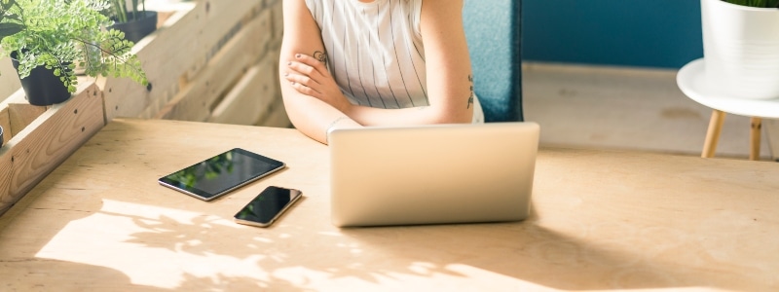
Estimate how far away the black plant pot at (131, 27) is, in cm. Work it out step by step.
Opposite edges: (110, 26), (156, 26)
Actual size parallel to the image plane ~ 9.9 cm
Size in the image = 156 - 110 = 46 px
Focal length ~ 840 px
Depth = focal length * actual size / size in the image = 840 * 9.9 / 46 = 180.8 cm
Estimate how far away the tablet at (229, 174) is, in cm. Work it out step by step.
Opposite edges: (158, 182), (284, 164)
Actual size parallel to the image plane ~ 21.6 cm
Size in the image = sqrt((284 - 158)**2 + (182 - 164)**2) = 127 px
Depth = focal length * actual size / size in the image = 840 * 21.6 / 127 = 142.9 cm
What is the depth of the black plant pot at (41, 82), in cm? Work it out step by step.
Opposite edges: (13, 51), (51, 105)
Actual size parallel to the image plane ~ 11.5 cm
Size in the image = sqrt((51 - 13)**2 + (105 - 51)**2) = 66 px
Depth = focal length * actual size / size in the image = 840 * 11.5 / 66 = 146.4 cm
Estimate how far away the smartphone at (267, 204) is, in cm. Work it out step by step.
Opposite edges: (235, 221), (301, 192)
Actual size parallel to the image plane ~ 11.3 cm
Size in the image = sqrt((301 - 235)**2 + (221 - 192)**2) = 72 px
Depth = focal length * actual size / size in the image = 840 * 11.3 / 72 = 131.8 cm
